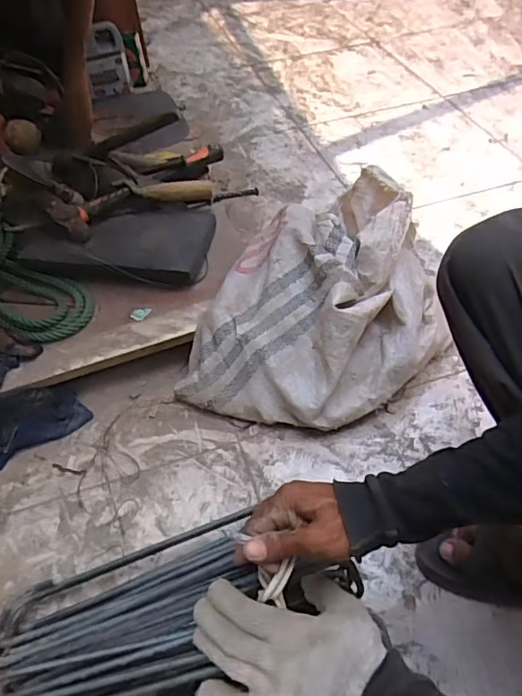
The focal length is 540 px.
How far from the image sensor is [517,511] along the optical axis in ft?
1.38

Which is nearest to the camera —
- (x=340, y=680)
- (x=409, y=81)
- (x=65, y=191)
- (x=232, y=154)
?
(x=340, y=680)

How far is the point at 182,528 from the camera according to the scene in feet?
2.27

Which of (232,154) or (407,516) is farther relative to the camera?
(232,154)

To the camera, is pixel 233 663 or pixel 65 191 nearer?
pixel 233 663

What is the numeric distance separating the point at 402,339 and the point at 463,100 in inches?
36.05

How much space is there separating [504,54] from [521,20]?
285mm

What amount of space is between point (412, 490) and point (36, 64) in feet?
3.80

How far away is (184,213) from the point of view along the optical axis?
96.0 cm

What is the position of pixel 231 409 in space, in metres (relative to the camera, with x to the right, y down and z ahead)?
(-0.042, 0.088, 0.778)

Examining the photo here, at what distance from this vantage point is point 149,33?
173.7 centimetres

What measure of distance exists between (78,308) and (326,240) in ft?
1.29

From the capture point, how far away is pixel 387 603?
623 millimetres

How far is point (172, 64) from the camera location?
5.143 ft

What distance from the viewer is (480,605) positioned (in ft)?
2.02

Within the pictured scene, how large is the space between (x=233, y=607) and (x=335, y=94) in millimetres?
1326

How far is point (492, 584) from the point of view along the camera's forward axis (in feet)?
2.03

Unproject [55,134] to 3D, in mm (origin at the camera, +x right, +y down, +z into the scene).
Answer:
(-410, -426, 1080)

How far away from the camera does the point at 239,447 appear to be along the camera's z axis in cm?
76.7

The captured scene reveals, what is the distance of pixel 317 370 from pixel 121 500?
0.31 meters

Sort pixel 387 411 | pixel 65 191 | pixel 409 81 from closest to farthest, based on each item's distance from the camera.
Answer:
pixel 387 411, pixel 65 191, pixel 409 81

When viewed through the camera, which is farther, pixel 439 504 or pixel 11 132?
pixel 11 132

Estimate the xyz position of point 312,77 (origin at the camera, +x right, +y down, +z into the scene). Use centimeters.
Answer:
(14.2, -74.3, 148.8)
